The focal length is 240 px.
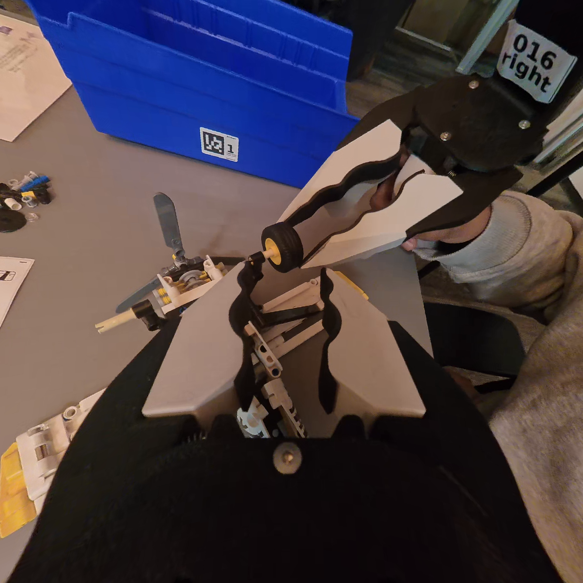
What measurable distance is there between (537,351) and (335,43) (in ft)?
1.456

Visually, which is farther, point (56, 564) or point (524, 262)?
point (524, 262)

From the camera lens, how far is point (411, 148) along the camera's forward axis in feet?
0.531

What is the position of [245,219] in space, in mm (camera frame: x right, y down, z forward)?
(-52, -81, 276)

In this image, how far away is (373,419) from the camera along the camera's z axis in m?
0.064

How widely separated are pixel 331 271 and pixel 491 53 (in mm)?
4910

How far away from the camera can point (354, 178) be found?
6.36 inches

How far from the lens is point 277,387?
15.5cm

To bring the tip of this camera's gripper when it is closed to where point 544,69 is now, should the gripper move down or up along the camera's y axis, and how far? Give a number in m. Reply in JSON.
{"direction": "up", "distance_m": 0.097}

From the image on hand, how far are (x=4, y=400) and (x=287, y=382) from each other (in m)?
0.193

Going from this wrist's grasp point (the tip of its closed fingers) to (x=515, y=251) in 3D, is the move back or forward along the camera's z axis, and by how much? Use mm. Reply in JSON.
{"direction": "forward", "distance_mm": 71}

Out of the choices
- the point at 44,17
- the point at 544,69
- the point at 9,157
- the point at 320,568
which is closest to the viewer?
the point at 320,568

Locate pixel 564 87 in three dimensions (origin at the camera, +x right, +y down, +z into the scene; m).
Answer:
(0.136, -0.102, 0.122)

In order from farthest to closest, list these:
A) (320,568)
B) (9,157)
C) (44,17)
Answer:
(9,157) → (44,17) → (320,568)

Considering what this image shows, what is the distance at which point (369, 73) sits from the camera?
2237mm

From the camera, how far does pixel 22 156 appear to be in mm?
244

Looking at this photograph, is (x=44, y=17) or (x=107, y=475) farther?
(x=44, y=17)

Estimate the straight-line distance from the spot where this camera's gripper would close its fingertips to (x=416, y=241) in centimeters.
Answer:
15.0

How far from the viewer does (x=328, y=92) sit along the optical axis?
0.377m

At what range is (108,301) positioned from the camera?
20.5 centimetres

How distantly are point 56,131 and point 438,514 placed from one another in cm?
41.7

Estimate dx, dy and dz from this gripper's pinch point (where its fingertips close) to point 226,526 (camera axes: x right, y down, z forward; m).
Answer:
(-0.011, 0.054, -0.111)

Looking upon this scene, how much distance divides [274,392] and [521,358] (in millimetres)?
419

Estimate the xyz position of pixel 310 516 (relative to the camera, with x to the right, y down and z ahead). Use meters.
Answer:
(0.003, 0.039, 0.043)

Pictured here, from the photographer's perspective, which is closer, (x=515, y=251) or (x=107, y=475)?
(x=107, y=475)

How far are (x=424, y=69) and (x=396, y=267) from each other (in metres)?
3.547

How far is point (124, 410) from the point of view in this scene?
0.063 meters
